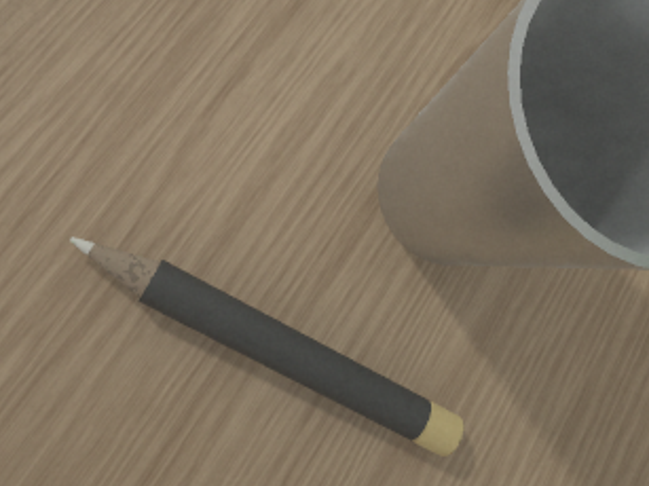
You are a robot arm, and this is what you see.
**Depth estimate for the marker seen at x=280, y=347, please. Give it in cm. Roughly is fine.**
About 23 cm.

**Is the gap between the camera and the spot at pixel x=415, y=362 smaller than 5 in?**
No.

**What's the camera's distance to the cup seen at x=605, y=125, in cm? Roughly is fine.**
About 22 cm.

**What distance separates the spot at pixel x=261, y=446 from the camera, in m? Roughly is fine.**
About 0.24 m.

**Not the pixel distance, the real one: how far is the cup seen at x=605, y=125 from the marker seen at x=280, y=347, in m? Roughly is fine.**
About 0.13 m.

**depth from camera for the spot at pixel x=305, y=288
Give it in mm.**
About 251 mm.

